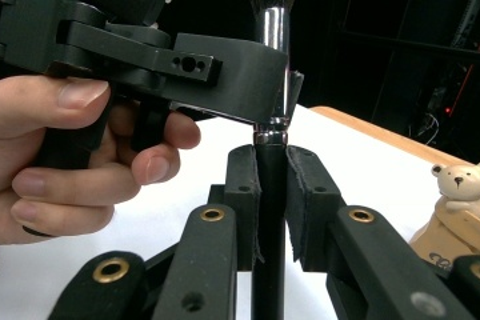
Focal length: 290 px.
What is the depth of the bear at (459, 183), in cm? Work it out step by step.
Actual span ≈ 3.0 cm
Edges: (454, 209), (464, 165)
Span in pixels = √((464 - 454)² + (209 - 165)²) = 45 px
Distance from the camera = focal length × actual span / span in pixels = 290 × 3.0 / 45 = 19.3 cm
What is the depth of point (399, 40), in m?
1.13
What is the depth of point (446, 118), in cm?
172.7
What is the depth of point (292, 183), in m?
0.09
